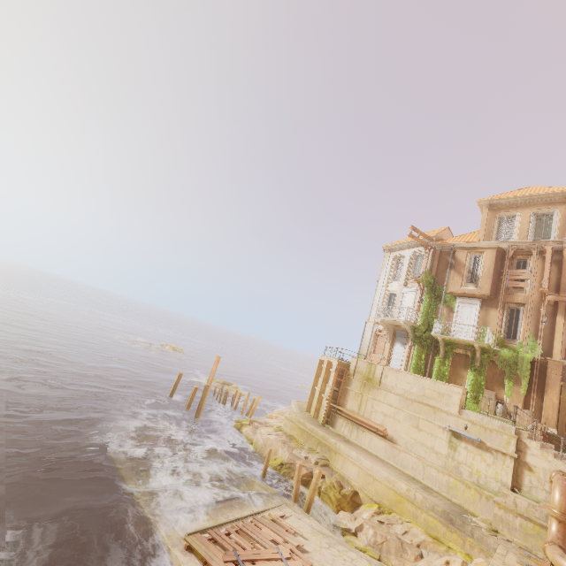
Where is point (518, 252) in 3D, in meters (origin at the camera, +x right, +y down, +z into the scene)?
(17.91, -2.32, 21.50)

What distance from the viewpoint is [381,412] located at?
1922 cm

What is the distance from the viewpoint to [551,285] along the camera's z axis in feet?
64.3

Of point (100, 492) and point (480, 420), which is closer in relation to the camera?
point (100, 492)

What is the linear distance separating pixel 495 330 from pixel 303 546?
1861 cm

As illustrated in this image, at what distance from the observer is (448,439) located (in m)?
15.7

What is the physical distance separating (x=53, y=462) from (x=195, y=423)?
1063 cm

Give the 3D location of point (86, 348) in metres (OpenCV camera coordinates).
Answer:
(-27.66, 9.26, 39.78)

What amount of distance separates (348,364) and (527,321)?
12.7 m

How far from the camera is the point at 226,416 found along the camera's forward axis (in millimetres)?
29672

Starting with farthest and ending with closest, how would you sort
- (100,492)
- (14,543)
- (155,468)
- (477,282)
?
(477,282)
(155,468)
(100,492)
(14,543)

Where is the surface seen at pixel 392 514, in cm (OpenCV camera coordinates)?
(551, 1168, 1429)

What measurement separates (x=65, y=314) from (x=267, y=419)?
66287 mm

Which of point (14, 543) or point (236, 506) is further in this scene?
point (236, 506)

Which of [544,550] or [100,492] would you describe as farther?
[100,492]

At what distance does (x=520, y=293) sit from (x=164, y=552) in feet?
84.1

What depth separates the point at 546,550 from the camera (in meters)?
9.90

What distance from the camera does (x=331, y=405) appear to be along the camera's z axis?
72.8 ft

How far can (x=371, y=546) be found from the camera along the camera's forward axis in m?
12.9

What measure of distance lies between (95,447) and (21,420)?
488cm

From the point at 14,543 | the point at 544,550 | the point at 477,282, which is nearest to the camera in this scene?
the point at 14,543

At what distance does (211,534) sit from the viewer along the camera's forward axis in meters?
10.7

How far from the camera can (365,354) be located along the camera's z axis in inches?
1097
